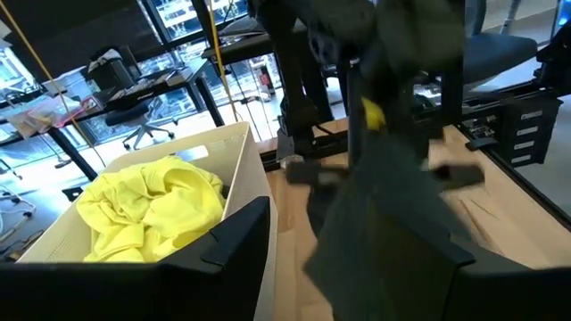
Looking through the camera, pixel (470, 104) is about 2.5 ft away.
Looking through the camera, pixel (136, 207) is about 1.4 ft away.
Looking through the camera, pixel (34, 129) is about 6.7 ft away.
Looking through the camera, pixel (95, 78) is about 8.3 ft away.
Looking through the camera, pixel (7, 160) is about 11.6 ft away.
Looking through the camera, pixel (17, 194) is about 11.5 ft away.
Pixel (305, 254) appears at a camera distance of 1.7 ft.
